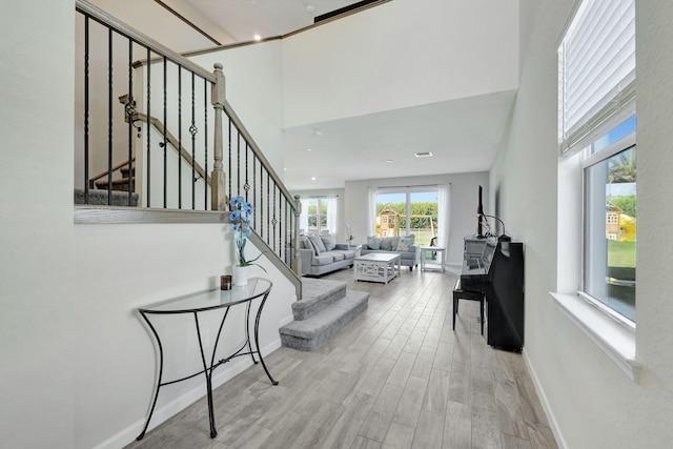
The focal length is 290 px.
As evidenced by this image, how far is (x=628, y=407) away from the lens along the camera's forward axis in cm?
90

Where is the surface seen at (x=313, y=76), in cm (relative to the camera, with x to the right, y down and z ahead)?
(-30, -198, 381)

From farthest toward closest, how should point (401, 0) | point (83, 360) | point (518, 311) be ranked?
point (401, 0), point (518, 311), point (83, 360)

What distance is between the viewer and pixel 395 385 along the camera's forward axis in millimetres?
2152

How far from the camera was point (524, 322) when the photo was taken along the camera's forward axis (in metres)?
2.63

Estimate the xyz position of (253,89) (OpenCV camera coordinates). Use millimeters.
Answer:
(-1058, -1726, 3658)

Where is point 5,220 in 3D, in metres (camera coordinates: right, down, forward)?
(-1.21, -0.02, 1.04)

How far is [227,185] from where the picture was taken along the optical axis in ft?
11.2

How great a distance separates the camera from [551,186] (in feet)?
5.59

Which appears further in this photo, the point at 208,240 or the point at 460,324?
the point at 460,324

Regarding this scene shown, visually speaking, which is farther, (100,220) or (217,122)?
(217,122)

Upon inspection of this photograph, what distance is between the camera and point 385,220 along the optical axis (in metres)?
9.08

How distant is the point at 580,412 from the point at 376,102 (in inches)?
126

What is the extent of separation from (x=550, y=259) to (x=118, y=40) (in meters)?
5.15

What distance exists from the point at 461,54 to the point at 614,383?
308cm

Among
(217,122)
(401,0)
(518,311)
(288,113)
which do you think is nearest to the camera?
(217,122)

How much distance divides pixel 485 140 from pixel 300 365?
429 cm

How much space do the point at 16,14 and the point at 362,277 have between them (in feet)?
18.1

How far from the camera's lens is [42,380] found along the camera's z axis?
114cm

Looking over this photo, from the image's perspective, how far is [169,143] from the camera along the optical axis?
288cm

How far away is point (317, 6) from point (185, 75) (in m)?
3.23

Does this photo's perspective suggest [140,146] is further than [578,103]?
Yes

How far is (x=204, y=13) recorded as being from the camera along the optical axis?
4.91m
